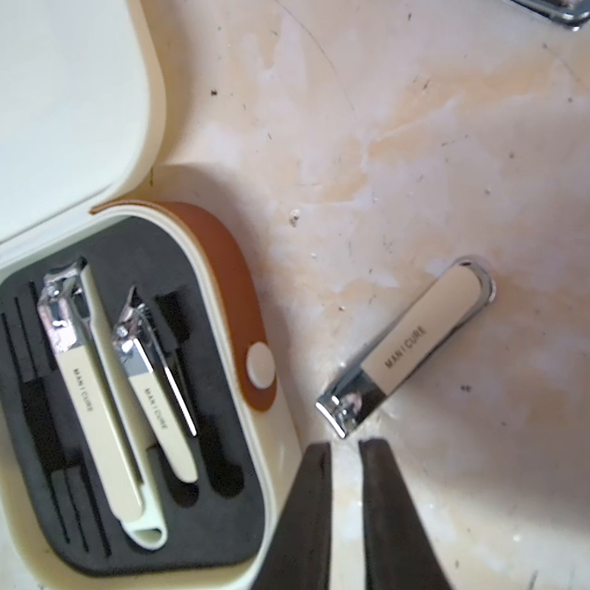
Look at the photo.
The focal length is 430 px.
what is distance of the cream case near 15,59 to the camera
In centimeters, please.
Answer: Somewhere near 15.3 cm.
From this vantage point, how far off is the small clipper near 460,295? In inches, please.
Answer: The depth is 4.6 in.
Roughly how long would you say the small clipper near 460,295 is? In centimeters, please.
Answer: I make the small clipper near 460,295 about 6.1 cm.
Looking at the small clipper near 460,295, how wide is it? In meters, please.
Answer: It's about 0.013 m across.
